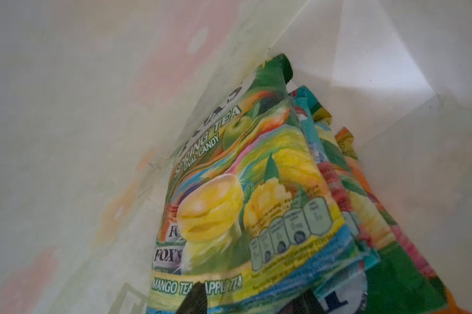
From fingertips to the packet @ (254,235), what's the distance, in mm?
23 millimeters.
